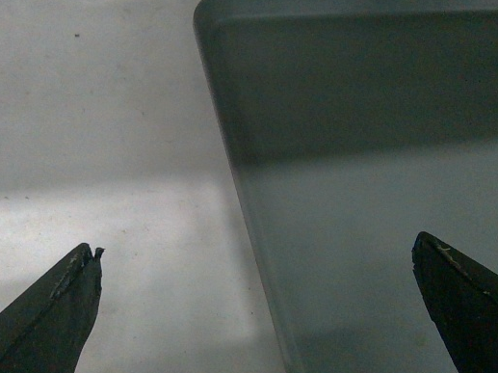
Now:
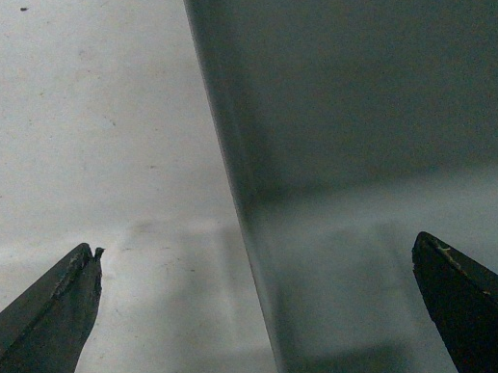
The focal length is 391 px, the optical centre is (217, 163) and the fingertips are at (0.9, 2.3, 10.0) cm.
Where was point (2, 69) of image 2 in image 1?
[61, 74]
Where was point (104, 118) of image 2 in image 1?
[136, 109]
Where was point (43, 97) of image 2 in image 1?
[92, 94]
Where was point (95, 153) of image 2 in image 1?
[129, 131]
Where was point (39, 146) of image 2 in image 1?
[89, 125]
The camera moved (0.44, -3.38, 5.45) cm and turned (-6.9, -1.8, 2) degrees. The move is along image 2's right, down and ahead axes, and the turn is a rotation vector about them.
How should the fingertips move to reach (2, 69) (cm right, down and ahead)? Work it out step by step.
Match in image 1: (61, 74)
Lens distortion: small
Without the rotation = (61, 74) rotated by (6.9, 1.8, -2) degrees = (66, 30)
Disparity in x = 66 - 2 = 64 px
Pixels from centre = 66 - 217 = -151 px
Depth = (focal length × move right - pixels from centre × move ahead) / disparity = (391 × 0.44 - (-151) × 5.45) / 64 = (172.04 - (-822.95)) / 64 = 994.99 / 64 = 15.5 cm
Right of the camera = (x - centre x) × depth / focal length = (2 - 217) × 15.5 / 391 = -8.5 cm
Down from the camera = (y - centre y) × depth / focal length = (69 - 163) × 15.5 / 391 = -3.7 cm
From the fingertips = (right, down, depth) - fingertips = (-8.5, -3.7, 15.5) - (0.9, 2.3, 10.0) = (-9.4, -6.0, 5.5) cm
Between the fingers? no
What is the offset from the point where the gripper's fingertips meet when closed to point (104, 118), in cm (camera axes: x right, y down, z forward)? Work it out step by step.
Match in image 1: (136, 109)
Lens distortion: small
Without the rotation = (136, 109) rotated by (6.9, 1.8, -2) degrees = (144, 63)
Disparity in y = 63 - 118 = -55 px
Pixels from centre = 63 - 163 = -100 px
Depth = (focal length × move down - pixels from centre × move ahead) / disparity = (391 × (-3.38) - (-100) × 5.45) / (-55) = (-1321.58 - (-545)) / (-55) = -776.58 / (-55) = 14.1 cm
Right of the camera = (x - centre x) × depth / focal length = (104 - 217) × 14.1 / 391 = -4.1 cm
Down from the camera = (y - centre y) × depth / focal length = (118 - 163) × 14.1 / 391 = -1.6 cm
From the fingertips = (right, down, depth) - fingertips = (-4.1, -1.6, 14.1) - (0.9, 2.3, 10.0) = (-5.0, -3.9, 4.1) cm
Between the fingers? no
